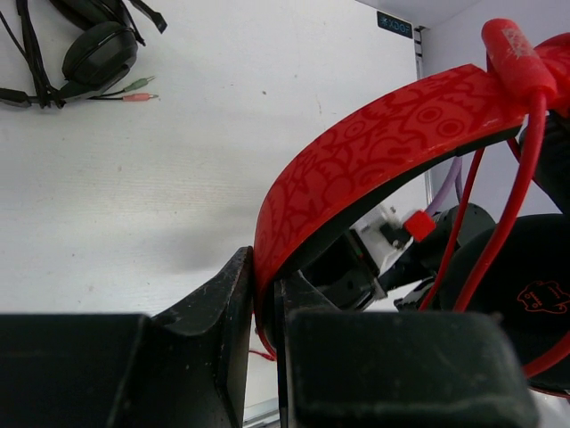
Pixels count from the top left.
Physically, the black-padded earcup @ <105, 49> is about 8.8 cm in length.
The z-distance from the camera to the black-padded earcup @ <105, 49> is 37.6 cm.
